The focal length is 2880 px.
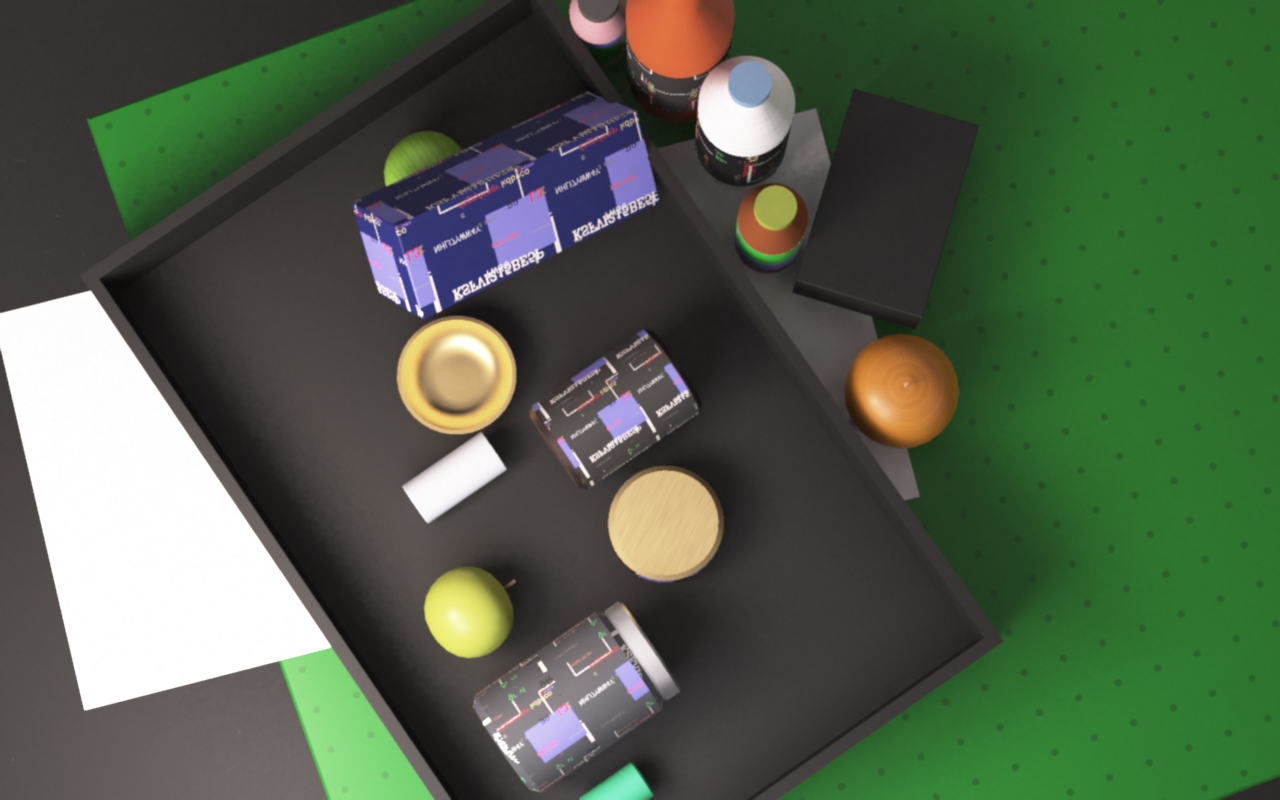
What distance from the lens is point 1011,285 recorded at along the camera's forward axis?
2.18 meters

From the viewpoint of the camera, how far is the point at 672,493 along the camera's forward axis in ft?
6.95

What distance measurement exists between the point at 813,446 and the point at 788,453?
0.02 metres

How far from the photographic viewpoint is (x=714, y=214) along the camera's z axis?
7.157 ft

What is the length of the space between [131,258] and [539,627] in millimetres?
405

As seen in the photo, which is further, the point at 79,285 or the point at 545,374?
the point at 79,285

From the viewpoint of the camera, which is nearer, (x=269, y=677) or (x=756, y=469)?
(x=756, y=469)

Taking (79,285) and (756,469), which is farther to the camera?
(79,285)

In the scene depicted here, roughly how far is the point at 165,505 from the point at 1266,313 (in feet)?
2.76

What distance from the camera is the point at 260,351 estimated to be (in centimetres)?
216.8

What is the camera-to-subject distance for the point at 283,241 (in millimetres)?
2177

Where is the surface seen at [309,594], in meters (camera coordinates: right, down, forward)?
(-0.238, 0.140, 2.074)

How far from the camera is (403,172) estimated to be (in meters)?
2.12

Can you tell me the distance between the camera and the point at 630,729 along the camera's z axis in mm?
2081

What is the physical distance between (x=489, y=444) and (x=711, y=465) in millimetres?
168

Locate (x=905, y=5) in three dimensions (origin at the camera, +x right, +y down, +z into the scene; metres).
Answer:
(0.203, -0.302, 2.202)

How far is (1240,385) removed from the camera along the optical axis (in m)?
2.17
